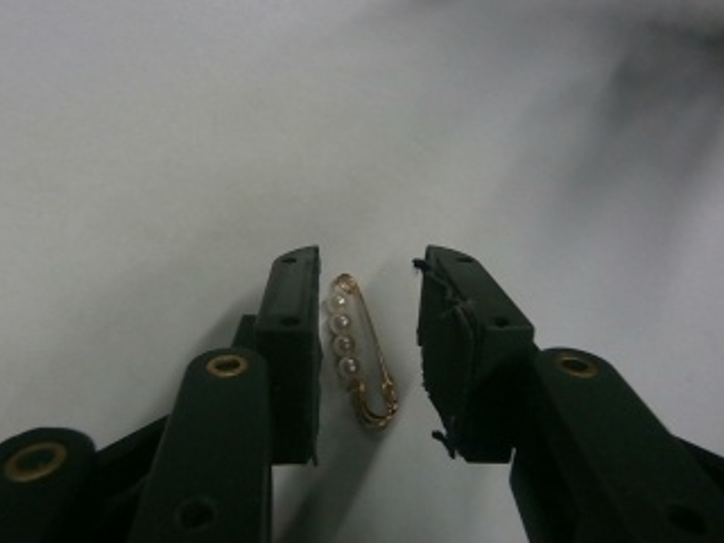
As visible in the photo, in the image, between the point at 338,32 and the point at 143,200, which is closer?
the point at 143,200

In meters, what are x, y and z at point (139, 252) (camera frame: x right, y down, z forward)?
(-0.057, -0.005, 0.121)

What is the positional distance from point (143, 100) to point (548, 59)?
14.7 cm

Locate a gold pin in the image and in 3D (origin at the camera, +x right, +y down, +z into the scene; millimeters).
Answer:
(360, 351), at (-1, 20, 120)

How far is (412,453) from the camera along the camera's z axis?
0.112 meters

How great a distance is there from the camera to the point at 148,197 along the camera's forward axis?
12.9 centimetres

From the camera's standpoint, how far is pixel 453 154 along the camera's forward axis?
0.519ft

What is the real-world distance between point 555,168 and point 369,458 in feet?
0.364

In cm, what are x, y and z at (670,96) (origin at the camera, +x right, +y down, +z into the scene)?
(11.7, -6.7, 19.5)

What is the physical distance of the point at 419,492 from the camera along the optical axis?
0.108 m

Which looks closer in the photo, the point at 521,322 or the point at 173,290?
the point at 521,322

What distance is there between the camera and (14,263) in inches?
4.43

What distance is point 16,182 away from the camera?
12.3 centimetres

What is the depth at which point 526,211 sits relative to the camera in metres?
0.153

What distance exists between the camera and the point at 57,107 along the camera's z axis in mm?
137

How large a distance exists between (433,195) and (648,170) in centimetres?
8.0

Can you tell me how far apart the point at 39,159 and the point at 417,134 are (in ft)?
0.364

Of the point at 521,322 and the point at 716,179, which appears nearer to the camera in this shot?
the point at 521,322
